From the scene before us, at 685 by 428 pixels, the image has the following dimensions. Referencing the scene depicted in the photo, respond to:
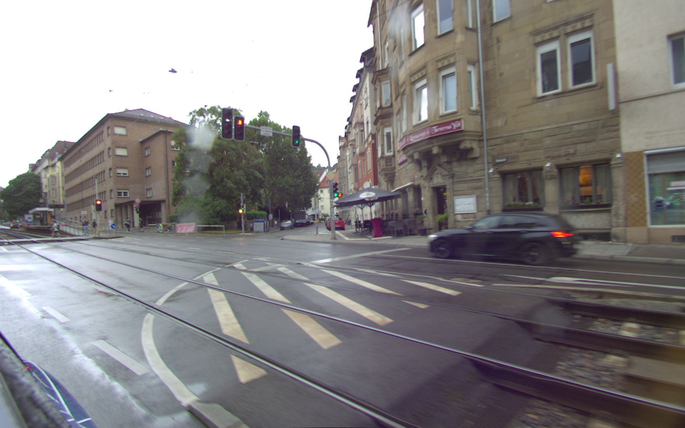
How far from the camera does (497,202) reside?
50.2 feet

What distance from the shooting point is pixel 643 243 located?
11.8 metres

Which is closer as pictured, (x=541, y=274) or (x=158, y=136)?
(x=541, y=274)

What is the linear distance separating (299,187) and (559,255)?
63.3 meters

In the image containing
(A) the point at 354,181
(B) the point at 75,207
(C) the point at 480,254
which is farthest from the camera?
(B) the point at 75,207

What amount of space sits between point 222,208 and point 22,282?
104ft

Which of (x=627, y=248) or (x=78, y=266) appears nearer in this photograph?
(x=627, y=248)

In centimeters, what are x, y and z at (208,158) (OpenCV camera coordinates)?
(-1492, -606, 4116)

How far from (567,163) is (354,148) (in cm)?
3915

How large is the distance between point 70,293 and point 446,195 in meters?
14.5

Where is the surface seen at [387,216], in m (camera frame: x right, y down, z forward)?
(4.12, 0.27, 29.01)

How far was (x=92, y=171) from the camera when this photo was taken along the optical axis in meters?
66.2

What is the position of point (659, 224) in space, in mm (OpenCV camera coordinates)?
(10704, 385, 11819)

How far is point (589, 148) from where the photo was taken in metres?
12.9

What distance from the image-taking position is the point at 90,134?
65279 mm

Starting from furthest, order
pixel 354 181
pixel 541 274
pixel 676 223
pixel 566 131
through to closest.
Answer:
pixel 354 181 → pixel 566 131 → pixel 676 223 → pixel 541 274

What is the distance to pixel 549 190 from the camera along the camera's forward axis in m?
13.9

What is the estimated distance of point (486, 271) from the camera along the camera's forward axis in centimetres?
870

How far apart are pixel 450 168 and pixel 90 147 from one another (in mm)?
73336

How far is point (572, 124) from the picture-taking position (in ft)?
43.6

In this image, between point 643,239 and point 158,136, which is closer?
point 643,239

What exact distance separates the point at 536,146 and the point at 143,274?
1452 centimetres

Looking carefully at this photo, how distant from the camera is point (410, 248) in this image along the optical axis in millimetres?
15124
